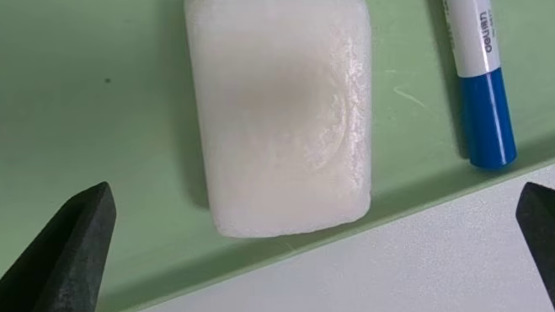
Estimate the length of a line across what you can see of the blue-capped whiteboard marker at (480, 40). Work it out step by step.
Physical size ≈ 1.5 cm
Endpoints: (452, 45), (496, 38)
Size in pixels = √((496 - 452)² + (45 - 38)²) = 45 px
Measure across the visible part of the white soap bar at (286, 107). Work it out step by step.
Physical size ≈ 5.9 cm
Endpoints: (199, 116), (370, 99)
Size in pixels = √((370 - 199)² + (116 - 99)²) = 172 px
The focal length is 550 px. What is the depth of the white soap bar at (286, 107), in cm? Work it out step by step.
Distance = focal length × physical size / size in pixels = 550 × 5.9 / 172 = 18.9 cm
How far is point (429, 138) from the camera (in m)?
0.221
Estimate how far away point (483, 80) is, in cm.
19.8
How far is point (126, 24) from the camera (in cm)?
19.1
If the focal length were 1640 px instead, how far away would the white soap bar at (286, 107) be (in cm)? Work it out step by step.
Distance = focal length × physical size / size in pixels = 1640 × 5.9 / 172 = 56.3 cm
